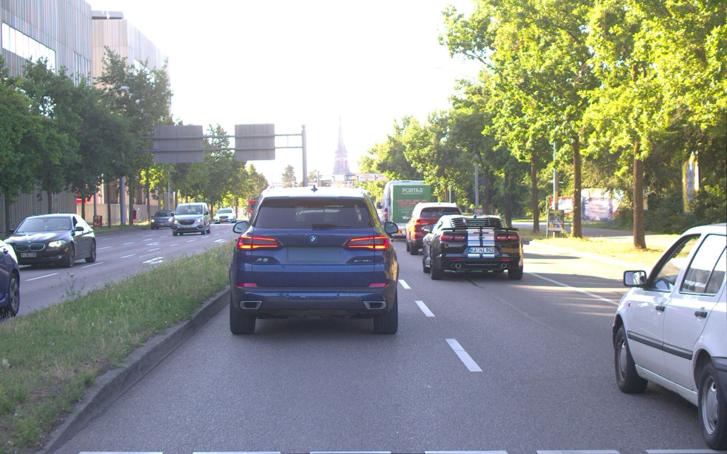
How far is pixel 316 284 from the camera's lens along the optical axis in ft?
45.7

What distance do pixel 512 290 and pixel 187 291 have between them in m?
7.06

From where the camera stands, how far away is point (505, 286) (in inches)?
964

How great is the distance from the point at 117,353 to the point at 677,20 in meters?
16.9

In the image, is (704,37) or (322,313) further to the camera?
(704,37)

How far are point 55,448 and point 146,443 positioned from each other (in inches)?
26.6

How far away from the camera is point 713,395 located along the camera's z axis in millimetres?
8158

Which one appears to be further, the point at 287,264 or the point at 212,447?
the point at 287,264

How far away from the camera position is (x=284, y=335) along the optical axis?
51.0 ft

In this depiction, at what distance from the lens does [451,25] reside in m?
48.9

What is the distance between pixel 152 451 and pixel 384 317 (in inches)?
240

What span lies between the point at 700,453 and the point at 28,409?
173 inches

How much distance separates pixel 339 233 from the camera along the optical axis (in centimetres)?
1404

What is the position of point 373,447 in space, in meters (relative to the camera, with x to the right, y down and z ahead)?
(0.08, 1.42, 8.25)

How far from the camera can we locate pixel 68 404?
9.00 metres

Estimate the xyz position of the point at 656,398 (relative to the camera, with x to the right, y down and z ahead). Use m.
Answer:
(2.26, 1.34, 9.90)

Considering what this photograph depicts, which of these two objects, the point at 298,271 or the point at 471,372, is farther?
the point at 298,271

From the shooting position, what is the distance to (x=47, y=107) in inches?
2617

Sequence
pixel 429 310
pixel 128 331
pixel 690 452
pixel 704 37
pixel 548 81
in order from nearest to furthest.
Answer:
pixel 690 452
pixel 128 331
pixel 429 310
pixel 704 37
pixel 548 81

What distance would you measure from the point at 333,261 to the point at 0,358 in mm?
4243

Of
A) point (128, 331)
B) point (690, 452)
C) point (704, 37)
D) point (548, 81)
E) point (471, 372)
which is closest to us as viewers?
point (690, 452)

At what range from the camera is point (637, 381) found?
10165 mm

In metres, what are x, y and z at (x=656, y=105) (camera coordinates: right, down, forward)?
(7.02, -2.76, 30.90)
